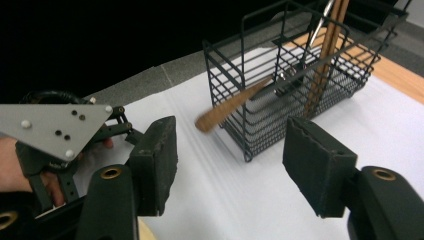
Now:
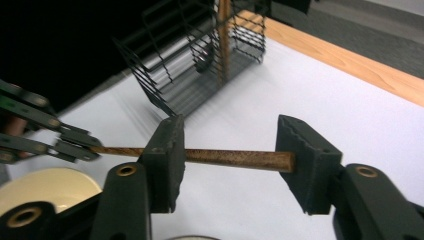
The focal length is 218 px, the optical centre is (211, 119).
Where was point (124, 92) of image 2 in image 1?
[180, 98]
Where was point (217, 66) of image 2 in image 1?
[308, 96]
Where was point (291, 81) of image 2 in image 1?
[393, 131]
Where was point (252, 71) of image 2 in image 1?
[341, 107]
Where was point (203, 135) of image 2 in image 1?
[275, 178]
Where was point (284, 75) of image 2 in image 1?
[383, 120]
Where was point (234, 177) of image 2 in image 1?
out of view
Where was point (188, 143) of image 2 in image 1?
[255, 184]
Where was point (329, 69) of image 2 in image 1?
out of view
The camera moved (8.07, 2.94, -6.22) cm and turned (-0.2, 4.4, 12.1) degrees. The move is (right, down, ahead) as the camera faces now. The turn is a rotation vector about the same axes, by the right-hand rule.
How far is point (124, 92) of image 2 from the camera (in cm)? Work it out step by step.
In image 1: (180, 98)
Lens distortion: small
Without the rotation = (180, 98) rotated by (0.2, -4.4, -12.1) degrees = (159, 106)
Parallax in x = 159 - 124 = 35 px
Pixels from centre = 159 - 211 = -52 px
Depth = (focal length * move right - pixels from centre * move ahead) / parallax = (218 * 8.07 - (-52) * (-6.22)) / 35 = (1759.26 - 323.44) / 35 = 1435.82 / 35 = 41.0 cm
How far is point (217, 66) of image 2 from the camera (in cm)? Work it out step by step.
In image 1: (308, 96)
Lens distortion: small
Without the rotation = (308, 96) rotated by (0.2, -4.4, -12.1) degrees = (282, 78)
Parallax in x = 282 - 217 = 65 px
Pixels from centre = 282 - 211 = 71 px
Depth = (focal length * move right - pixels from centre * move ahead) / parallax = (218 * 8.07 - 71 * (-6.22)) / 65 = (1759.26 - (-441.62)) / 65 = 2200.88 / 65 = 33.9 cm
